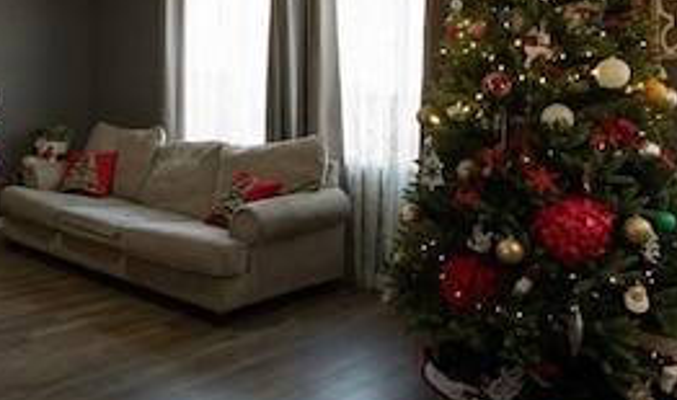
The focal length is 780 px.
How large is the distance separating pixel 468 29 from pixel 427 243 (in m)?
0.93

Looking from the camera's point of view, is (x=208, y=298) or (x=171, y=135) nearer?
(x=208, y=298)

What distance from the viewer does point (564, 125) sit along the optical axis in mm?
3245

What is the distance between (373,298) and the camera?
482cm

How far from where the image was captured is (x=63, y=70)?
6341mm

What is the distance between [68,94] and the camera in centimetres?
641

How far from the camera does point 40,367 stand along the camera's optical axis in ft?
11.0

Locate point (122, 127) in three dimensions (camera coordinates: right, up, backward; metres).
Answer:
(-1.76, 0.58, -6.20)

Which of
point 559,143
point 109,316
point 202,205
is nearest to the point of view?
point 559,143

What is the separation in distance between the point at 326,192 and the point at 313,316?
72 cm

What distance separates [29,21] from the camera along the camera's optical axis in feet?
19.8

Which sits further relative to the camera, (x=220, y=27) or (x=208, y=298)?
(x=220, y=27)

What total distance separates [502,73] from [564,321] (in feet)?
3.22

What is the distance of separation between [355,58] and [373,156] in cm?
61

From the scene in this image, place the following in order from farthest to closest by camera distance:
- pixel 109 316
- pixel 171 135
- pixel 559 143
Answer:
pixel 171 135 → pixel 109 316 → pixel 559 143

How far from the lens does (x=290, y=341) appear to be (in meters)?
3.99

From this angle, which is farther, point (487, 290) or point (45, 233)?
point (45, 233)

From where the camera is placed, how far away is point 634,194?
3.36 meters

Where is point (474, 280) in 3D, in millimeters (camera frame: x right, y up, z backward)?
(497, -297, -3352)

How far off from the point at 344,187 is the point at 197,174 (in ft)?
3.08

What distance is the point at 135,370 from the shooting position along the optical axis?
3.46 m

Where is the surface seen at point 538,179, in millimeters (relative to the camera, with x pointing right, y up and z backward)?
(724, 97, -3247)

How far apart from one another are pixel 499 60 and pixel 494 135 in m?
0.31
